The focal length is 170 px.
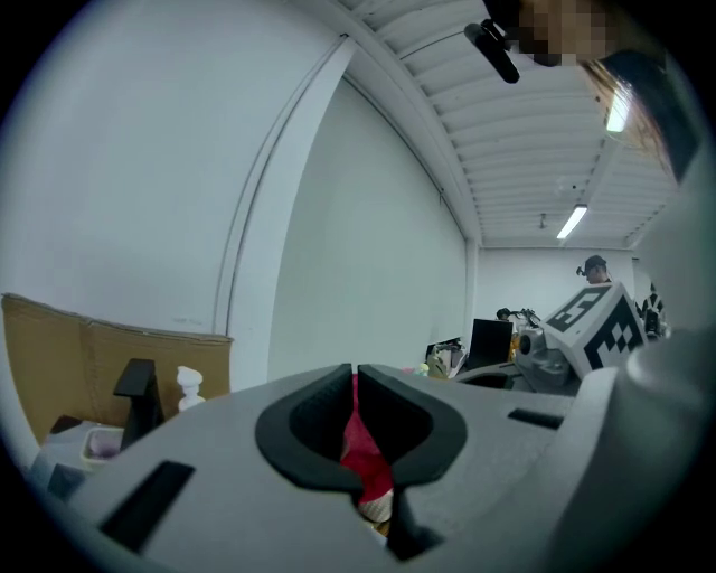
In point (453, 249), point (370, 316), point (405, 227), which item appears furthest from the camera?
point (453, 249)

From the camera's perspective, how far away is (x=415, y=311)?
1.431 meters

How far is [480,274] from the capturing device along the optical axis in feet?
12.312

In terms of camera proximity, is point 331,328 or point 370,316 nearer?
point 331,328

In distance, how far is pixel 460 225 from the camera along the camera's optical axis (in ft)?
9.474

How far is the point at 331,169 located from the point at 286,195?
0.485 m

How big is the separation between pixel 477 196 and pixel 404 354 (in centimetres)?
292.4

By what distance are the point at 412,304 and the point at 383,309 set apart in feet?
1.422

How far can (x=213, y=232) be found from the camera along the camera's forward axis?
11.54 inches

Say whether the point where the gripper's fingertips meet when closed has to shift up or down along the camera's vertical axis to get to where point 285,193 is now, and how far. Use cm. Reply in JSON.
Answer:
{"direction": "up", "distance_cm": 28.3}

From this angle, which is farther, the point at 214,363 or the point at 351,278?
the point at 351,278

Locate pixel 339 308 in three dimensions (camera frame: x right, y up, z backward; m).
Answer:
(-0.079, -0.121, -0.800)

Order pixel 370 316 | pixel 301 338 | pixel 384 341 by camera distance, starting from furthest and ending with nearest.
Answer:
pixel 384 341, pixel 370 316, pixel 301 338

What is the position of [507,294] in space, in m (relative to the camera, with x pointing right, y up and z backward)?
(3.746, -0.290, -3.349)

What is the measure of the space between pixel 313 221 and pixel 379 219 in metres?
0.488

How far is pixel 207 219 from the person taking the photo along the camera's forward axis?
282 millimetres

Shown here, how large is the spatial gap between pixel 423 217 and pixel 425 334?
1183mm

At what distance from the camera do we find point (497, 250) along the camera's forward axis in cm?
366.2

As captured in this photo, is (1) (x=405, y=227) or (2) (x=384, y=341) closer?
(2) (x=384, y=341)

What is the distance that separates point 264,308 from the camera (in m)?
0.359

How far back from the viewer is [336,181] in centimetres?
75.6

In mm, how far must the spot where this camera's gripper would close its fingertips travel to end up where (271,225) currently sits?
378

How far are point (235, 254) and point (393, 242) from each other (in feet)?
3.253

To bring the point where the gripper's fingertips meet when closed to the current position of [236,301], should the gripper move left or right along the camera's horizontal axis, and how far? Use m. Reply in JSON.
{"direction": "left", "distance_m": 0.262}

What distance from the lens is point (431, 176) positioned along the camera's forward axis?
68.52 inches

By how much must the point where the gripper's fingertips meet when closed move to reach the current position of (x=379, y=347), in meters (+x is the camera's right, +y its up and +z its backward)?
(0.148, -0.370, -0.952)

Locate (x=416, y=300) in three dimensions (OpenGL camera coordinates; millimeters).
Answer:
(536, -153, -1435)
